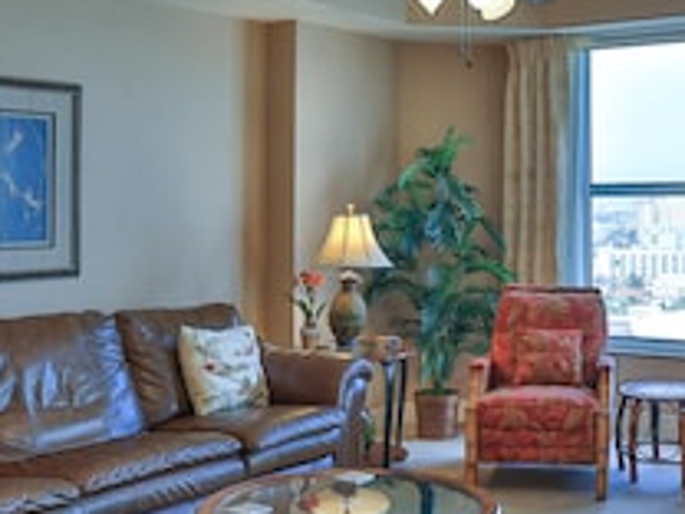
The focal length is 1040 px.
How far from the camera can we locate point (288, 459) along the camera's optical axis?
15.1 feet

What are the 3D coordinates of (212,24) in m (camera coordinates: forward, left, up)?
(5.68, 0.68, 1.25)

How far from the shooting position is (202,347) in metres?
4.88

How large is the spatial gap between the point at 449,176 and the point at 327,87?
2.88 ft

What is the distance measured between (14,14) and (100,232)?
42.6 inches

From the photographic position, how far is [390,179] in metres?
6.54

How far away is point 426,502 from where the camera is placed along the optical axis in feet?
11.4

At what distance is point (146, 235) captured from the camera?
544 centimetres

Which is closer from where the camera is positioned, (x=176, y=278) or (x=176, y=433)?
(x=176, y=433)

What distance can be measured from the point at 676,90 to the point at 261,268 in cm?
266

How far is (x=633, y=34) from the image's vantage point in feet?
19.8

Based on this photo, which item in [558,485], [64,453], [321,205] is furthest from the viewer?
[321,205]

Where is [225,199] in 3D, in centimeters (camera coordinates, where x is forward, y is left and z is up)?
(582, 61, 32)

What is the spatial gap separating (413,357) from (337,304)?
99 cm

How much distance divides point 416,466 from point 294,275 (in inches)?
49.1

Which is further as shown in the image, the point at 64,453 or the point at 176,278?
the point at 176,278

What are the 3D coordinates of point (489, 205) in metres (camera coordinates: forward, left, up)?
(6.57, -0.94, 0.33)

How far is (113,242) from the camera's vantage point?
17.4 ft

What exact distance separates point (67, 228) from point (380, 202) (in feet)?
6.17

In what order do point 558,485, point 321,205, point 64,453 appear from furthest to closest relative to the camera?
point 321,205 → point 558,485 → point 64,453

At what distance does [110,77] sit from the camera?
17.1 feet

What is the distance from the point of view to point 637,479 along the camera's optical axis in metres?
5.17

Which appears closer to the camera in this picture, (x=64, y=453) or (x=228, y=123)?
(x=64, y=453)
